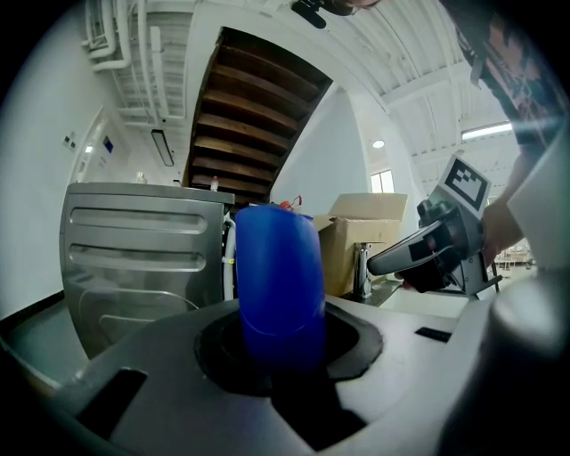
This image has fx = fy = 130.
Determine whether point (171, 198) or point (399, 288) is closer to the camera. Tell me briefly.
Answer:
Point (171, 198), by the look of it.
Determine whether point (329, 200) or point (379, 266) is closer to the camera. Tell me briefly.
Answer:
Point (379, 266), by the look of it.
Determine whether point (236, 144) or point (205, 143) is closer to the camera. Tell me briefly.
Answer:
Point (205, 143), by the look of it.
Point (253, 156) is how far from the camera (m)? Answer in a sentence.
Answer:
The camera is 1.65 meters from point (253, 156).
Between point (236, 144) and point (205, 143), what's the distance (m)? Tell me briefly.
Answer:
roughly 0.39 meters
